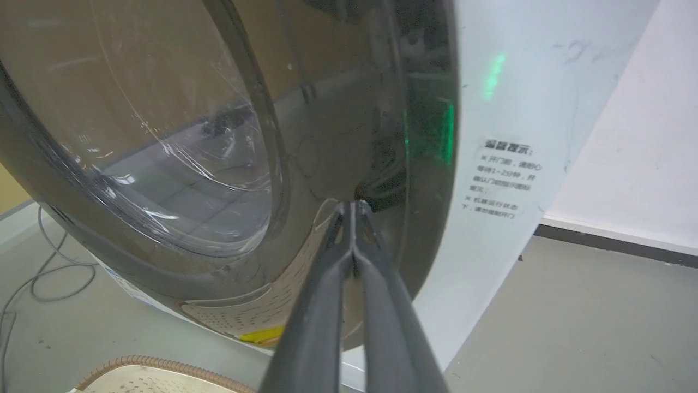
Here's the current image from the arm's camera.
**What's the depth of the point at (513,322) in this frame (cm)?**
57.7 centimetres

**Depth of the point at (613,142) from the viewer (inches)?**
22.5 inches

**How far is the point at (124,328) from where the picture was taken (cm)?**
53.8 centimetres

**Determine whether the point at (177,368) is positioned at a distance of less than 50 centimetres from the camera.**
yes

